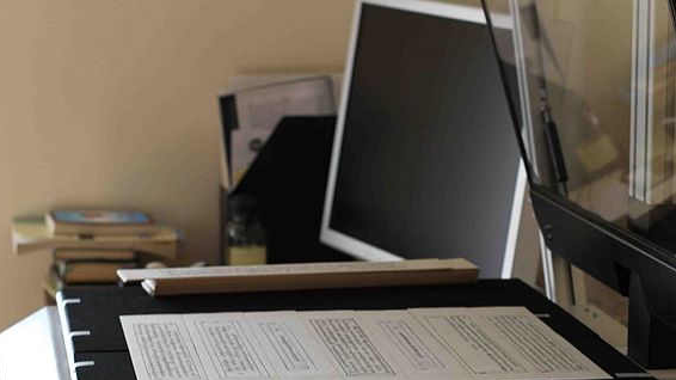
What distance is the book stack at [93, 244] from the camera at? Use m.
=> approx. 3.852 m
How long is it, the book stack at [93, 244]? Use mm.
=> approx. 306 mm
